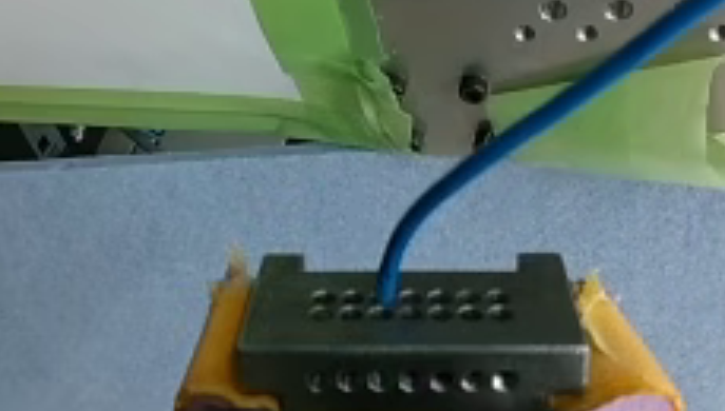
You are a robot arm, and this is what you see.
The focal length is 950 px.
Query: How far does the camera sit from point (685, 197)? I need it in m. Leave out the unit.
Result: 0.390
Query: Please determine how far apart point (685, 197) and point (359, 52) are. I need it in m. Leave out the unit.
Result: 0.152
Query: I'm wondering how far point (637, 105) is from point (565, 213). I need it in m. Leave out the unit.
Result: 0.094
